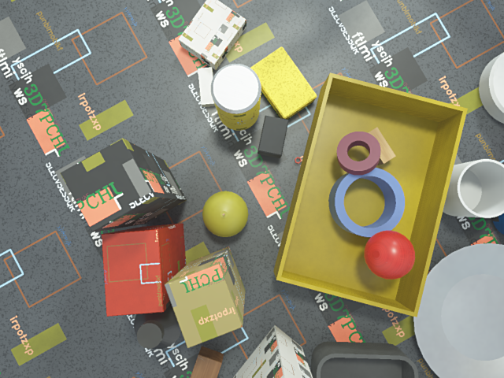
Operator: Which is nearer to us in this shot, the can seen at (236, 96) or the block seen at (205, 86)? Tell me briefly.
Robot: Going with the can.
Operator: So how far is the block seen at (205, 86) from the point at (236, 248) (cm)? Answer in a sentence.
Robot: They're about 25.9 cm apart.
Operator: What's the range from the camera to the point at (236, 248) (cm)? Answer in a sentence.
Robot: The point at (236, 248) sits about 62.1 cm away.
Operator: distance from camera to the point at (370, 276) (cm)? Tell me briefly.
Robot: Depth: 61.6 cm.
